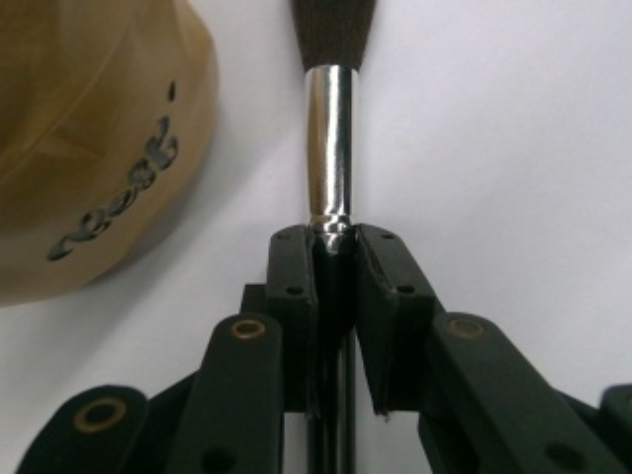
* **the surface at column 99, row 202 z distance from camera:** 7.2 centimetres
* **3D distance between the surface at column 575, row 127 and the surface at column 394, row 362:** 8.9 centimetres
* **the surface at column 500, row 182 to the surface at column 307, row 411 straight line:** 7.9 centimetres
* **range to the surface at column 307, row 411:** 8.0 centimetres
